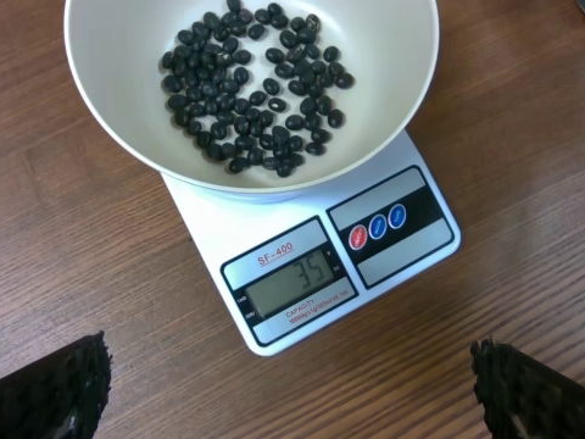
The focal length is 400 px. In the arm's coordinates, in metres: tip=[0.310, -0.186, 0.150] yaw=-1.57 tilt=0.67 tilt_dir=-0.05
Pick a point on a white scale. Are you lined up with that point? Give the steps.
White scale: at (310, 254)
Going straight down, the gripper lands at: (290, 326)
Error right in the picture ≈ 0.010 m
Error up in the picture ≈ 0.043 m
Picture right, in the arm's axes = (cos(yaw), sin(yaw)) = (cos(-1.57), sin(-1.57)) = (0.001, -1.000)
Picture up, in the arm's axes = (-sin(yaw), cos(yaw)) = (1.000, 0.001)
Move = error right × picture right + error up × picture up = 0.010 × (0.001, -1.000) + 0.043 × (1.000, 0.001) = (0.043, -0.010) m
New position = tip + move = (0.310, -0.186) + (0.043, -0.010) = (0.353, -0.196) m
Distance to move = √(0.043² + (-0.010)²) = 0.044 m
Lined up (within 0.02 m)? 0.044 ≥ 0.02, so no
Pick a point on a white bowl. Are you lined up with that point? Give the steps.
White bowl: at (121, 31)
Going straight down, the gripper lands at: (290, 326)
Error right in the picture ≈ -0.093 m
Error up in the picture ≈ 0.151 m
Picture right, in the arm's axes = (cos(yaw), sin(yaw)) = (cos(-1.57), sin(-1.57)) = (0.001, -1.000)
Picture up, in the arm's axes = (-sin(yaw), cos(yaw)) = (1.000, 0.001)
Move = error right × picture right + error up × picture up = -0.093 × (0.001, -1.000) + 0.151 × (1.000, 0.001) = (0.151, 0.093) m
New position = tip + move = (0.310, -0.186) + (0.151, 0.093) = (0.461, -0.093) m
Distance to move = √(0.151² + 0.093²) = 0.177 m
Lined up (within 0.02 m)? 0.177 ≥ 0.02, so no
